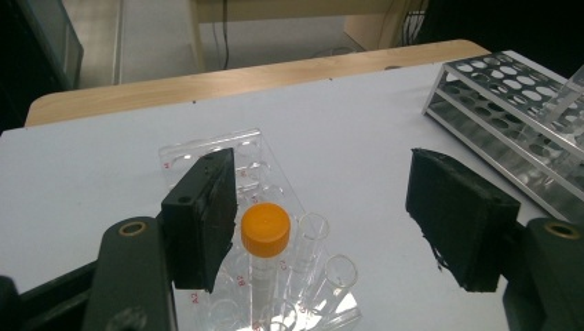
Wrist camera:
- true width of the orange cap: 20 mm
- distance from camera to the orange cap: 119 mm
